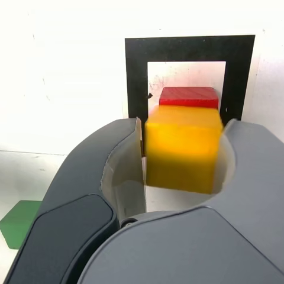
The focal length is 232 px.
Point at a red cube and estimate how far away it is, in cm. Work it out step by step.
Location: (188, 96)
Edge pixels: (161, 94), (218, 98)
Span in the image = √((218 - 161)² + (98 - 94)²) = 57 px
Physical span ≈ 4.1 cm
Distance = focal length × physical span / span in the image = 232 × 4.1 / 57 = 16.7 cm
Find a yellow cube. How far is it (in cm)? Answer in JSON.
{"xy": [184, 149], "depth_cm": 11.7}
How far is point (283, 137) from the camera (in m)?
0.195
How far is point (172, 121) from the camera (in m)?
0.122
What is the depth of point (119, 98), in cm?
20.6
